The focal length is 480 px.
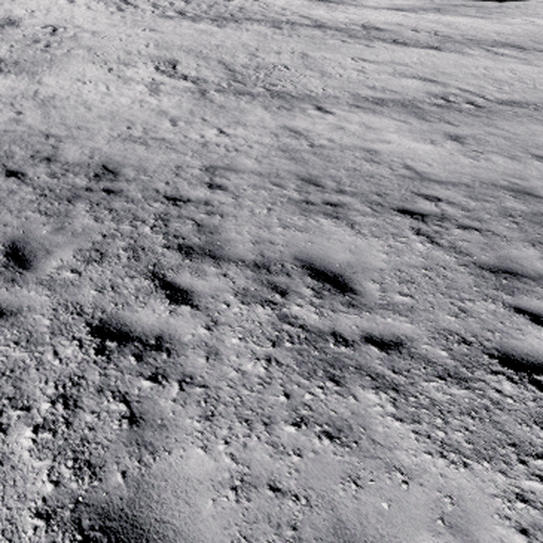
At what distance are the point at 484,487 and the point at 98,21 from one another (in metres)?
32.8

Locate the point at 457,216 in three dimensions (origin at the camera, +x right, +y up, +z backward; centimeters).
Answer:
(314, 98, -863)

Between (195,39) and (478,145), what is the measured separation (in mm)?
18047

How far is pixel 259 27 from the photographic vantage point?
2962 cm

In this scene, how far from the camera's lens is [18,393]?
3.96 m

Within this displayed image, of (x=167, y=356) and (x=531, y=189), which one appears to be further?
(x=531, y=189)

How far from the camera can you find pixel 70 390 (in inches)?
160

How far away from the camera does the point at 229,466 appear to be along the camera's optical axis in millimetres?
3597

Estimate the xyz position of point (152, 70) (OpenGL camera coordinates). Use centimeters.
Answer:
(-512, 859, -1943)

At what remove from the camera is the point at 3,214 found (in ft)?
23.8

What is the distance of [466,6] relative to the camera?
49348 mm

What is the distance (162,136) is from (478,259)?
8.64m

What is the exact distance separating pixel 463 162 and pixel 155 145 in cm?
740

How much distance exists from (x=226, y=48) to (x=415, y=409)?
23.4 meters

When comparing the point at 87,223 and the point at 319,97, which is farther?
the point at 319,97

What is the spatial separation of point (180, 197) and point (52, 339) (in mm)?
4470

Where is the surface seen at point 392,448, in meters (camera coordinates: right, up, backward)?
(0.90, -1.36, -3.92)

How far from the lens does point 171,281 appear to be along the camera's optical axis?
5858 millimetres

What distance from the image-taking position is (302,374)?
459cm

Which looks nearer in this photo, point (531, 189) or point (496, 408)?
point (496, 408)

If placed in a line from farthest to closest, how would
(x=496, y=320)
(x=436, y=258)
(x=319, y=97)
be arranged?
(x=319, y=97) > (x=436, y=258) > (x=496, y=320)

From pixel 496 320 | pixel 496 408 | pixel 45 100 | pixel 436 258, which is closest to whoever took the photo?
pixel 496 408

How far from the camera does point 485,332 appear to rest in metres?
5.46
